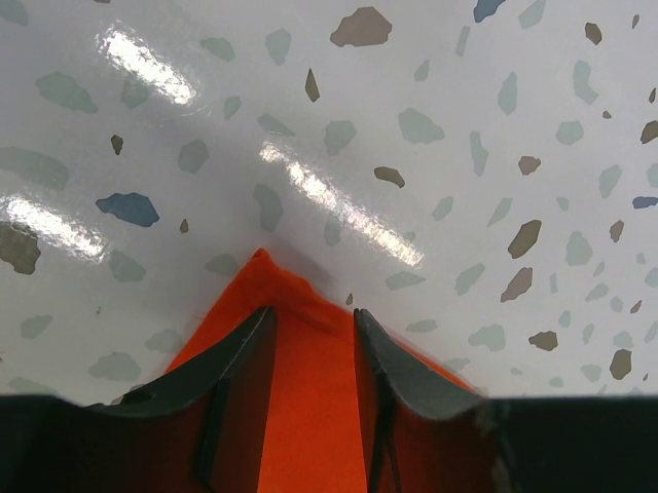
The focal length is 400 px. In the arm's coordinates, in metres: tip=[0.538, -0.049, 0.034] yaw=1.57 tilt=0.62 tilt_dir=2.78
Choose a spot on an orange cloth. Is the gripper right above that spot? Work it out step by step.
Orange cloth: at (312, 449)
Where the gripper would land: (305, 299)
Error right in the image ≈ 0.002 m
Error up in the image ≈ -0.075 m
Image right, in the arm's axes = (cos(yaw), sin(yaw)) = (cos(1.57), sin(1.57)) = (0.001, 1.000)
Image up, in the arm's axes = (-sin(yaw), cos(yaw)) = (-1.000, 0.001)
Move = error right * image right + error up * image up = 0.002 * (0.001, 1.000) + (-0.075) * (-1.000, 0.001) = (0.075, 0.002) m
Target = tip + move = (0.538, -0.049) + (0.075, 0.002) = (0.613, -0.047) m
Distance to move = sqrt(0.075^2 + 0.002^2) = 0.075 m
Lined up (within 0.02 m)? 0.075 >= 0.02, so no
